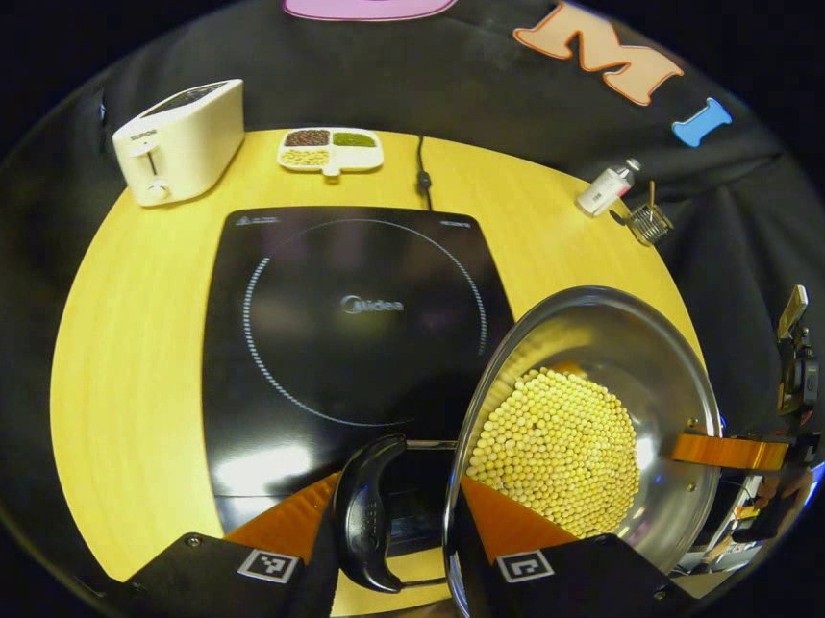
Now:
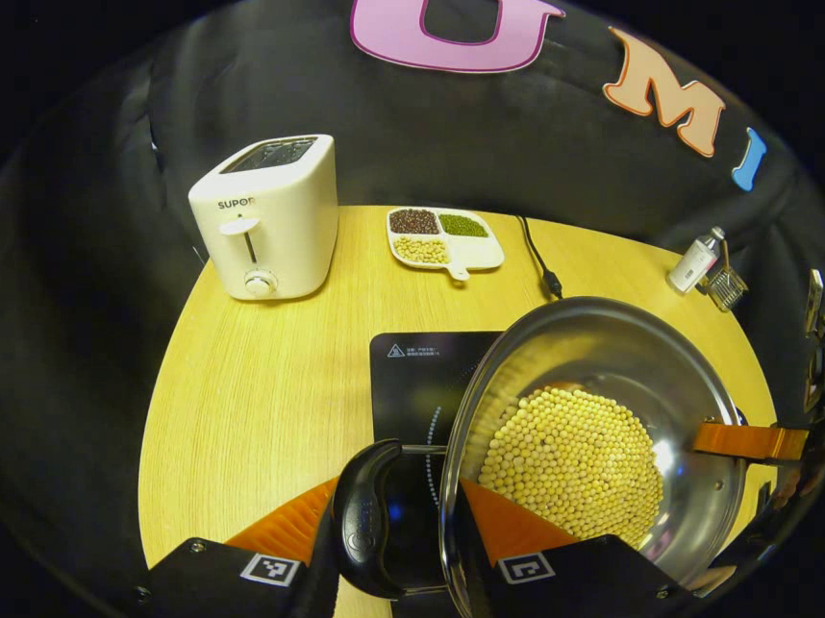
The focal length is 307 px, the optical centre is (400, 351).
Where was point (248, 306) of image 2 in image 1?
[150, 210]
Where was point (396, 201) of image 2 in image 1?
[297, 124]
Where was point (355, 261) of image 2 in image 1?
[245, 169]
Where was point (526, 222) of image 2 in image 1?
[423, 140]
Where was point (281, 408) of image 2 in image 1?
[161, 282]
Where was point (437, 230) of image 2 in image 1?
[327, 143]
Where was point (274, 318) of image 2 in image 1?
[168, 217]
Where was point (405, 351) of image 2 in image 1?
[251, 220]
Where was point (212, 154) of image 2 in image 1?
[147, 101]
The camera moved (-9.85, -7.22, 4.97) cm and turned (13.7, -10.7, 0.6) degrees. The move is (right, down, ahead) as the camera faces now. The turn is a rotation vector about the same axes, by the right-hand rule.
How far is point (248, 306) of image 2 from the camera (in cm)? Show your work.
Match in image 1: (150, 210)
Lens distortion: too large to triangulate
Estimated depth: about 31.9 cm
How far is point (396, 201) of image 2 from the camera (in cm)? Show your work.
Match in image 1: (297, 124)
Lens distortion: too large to triangulate
Estimated depth: about 48.4 cm
